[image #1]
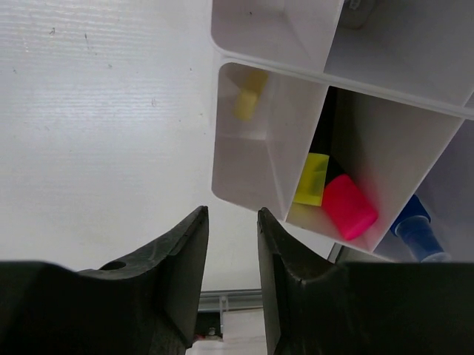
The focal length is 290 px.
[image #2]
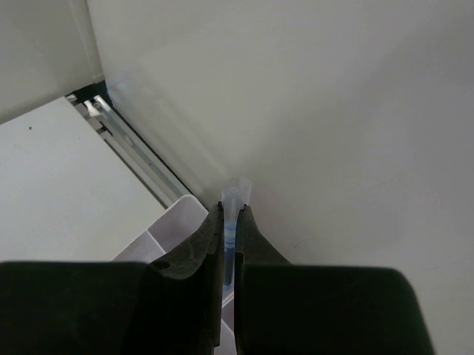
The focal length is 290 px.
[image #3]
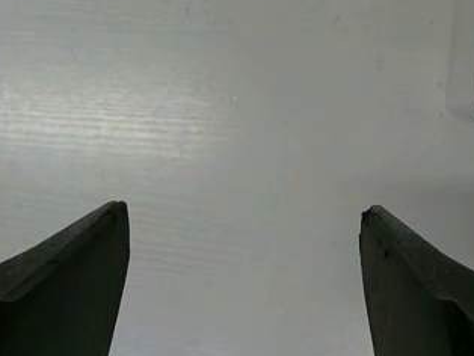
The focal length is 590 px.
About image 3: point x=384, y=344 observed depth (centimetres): 12
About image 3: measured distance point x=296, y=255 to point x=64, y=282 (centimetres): 27
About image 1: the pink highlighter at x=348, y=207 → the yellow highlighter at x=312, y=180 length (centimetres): 3
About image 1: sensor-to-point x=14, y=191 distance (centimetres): 27
